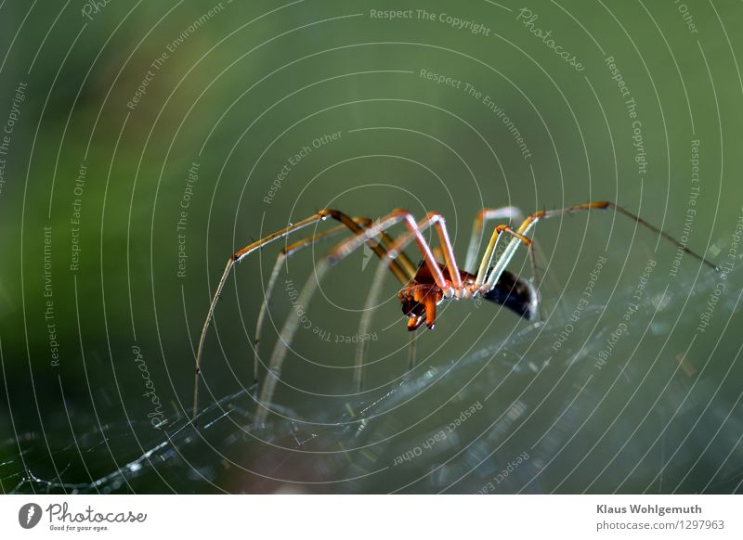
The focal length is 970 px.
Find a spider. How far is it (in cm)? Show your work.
Position in the image: (409, 275)
Opposite edges: (204, 323), (661, 230)
Apparent span = sqrt((661 - 204)^2 + (323 - 230)^2) = 466 px
Actual span: about 1.9 cm
Distance = focal length * actual span / apparent span = 970 * 1.9 / 466 = 4.0 cm
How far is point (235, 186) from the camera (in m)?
0.046
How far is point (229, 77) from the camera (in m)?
0.046
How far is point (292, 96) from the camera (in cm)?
4.7
